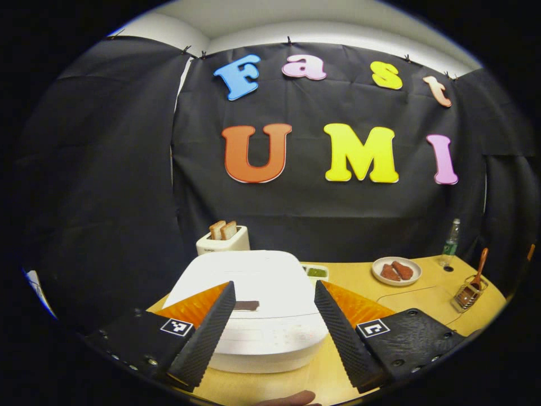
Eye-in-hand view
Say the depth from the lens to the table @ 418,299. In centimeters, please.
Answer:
Depth: 30.7 cm.
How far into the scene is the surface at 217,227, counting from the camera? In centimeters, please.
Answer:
It's roughly 53.1 cm from the lens.
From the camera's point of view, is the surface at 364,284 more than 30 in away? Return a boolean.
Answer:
False
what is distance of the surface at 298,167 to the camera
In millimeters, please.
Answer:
Roughly 743 mm.
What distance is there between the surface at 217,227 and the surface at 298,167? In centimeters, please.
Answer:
Around 43.6 cm.
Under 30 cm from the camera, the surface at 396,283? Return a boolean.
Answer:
False
